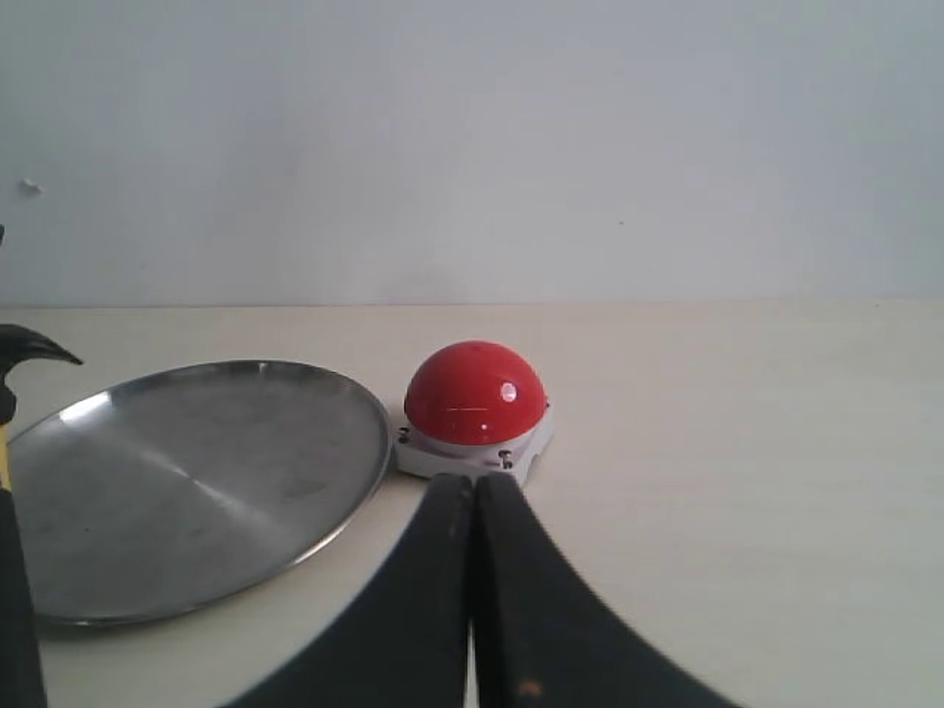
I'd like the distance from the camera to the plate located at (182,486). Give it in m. 0.478 m
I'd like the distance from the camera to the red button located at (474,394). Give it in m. 0.451 m
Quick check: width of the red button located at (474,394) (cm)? 8.9 cm
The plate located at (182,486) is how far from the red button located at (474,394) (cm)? 20.2 cm
